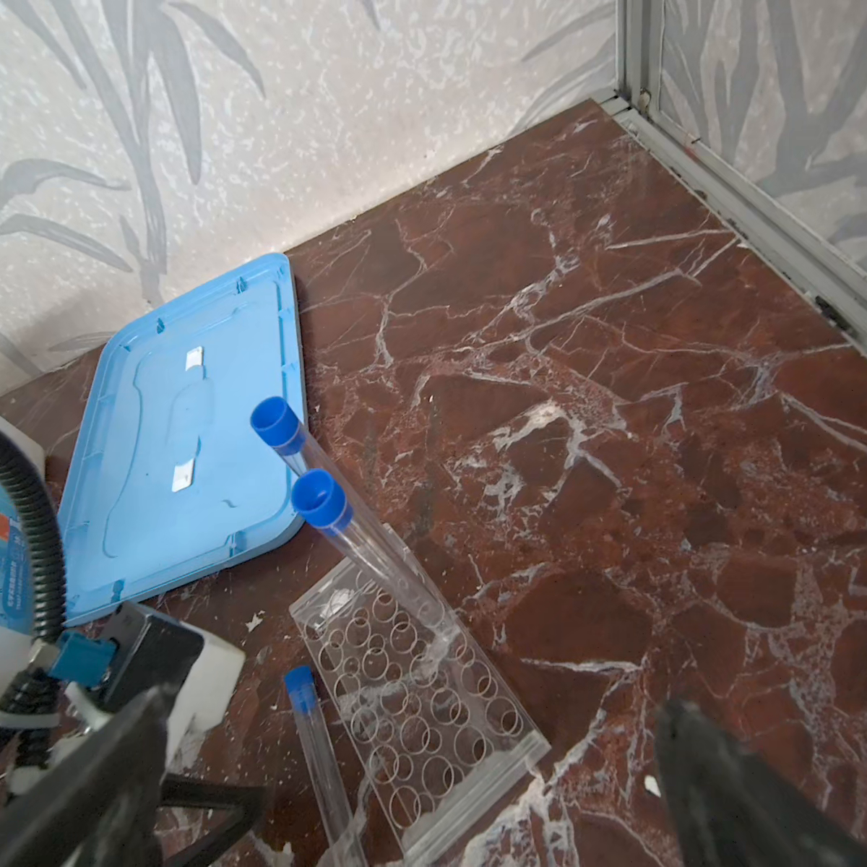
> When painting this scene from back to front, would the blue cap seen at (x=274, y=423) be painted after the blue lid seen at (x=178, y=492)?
yes
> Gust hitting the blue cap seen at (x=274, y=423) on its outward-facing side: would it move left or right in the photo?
right
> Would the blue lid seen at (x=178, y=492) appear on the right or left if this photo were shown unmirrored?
left
